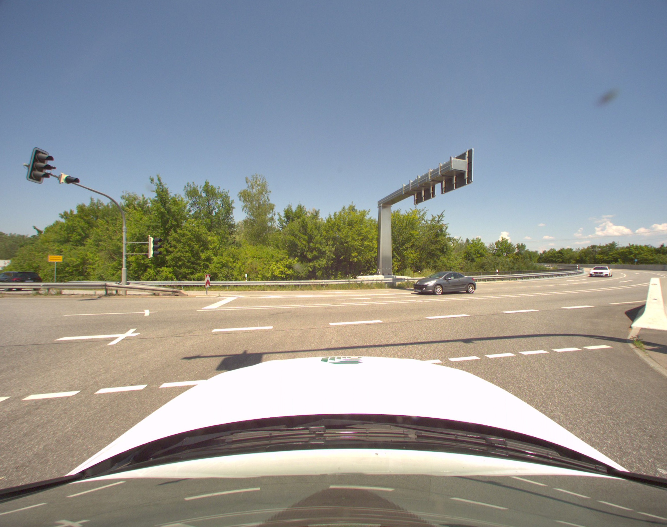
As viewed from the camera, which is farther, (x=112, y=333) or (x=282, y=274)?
(x=282, y=274)

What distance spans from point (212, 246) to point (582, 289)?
29.3 m

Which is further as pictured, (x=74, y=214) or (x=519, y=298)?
(x=74, y=214)

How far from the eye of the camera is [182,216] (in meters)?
24.6

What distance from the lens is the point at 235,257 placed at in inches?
927

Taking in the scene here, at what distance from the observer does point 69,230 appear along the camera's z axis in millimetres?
28833

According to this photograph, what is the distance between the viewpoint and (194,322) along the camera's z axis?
23.1 feet

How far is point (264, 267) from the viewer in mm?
23127

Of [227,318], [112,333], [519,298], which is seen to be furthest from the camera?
[519,298]

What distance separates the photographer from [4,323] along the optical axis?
713 cm

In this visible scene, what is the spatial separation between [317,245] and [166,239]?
1404 cm

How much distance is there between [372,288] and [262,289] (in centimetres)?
898

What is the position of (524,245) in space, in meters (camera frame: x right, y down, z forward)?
(58.91, -5.24, 78.95)

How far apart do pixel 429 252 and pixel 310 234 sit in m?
17.2

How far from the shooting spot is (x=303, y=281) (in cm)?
2020

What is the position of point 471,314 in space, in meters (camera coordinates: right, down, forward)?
(4.19, 1.63, 7.86)

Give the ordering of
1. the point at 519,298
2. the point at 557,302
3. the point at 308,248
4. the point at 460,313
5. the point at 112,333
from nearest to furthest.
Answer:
the point at 112,333 → the point at 460,313 → the point at 557,302 → the point at 519,298 → the point at 308,248

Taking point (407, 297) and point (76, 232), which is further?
point (76, 232)

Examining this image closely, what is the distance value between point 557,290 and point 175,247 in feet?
99.0

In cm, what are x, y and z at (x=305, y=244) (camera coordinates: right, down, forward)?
(-289, -154, 2201)

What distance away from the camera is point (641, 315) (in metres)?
6.08

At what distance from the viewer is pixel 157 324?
6.89 metres

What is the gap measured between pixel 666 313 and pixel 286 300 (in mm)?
12436
